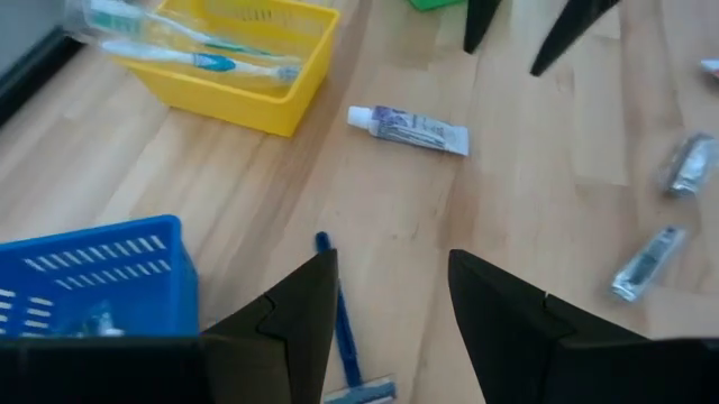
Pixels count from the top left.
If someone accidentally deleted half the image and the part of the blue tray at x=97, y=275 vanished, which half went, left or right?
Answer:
left
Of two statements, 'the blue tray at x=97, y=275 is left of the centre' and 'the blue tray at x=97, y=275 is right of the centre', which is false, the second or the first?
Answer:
the second
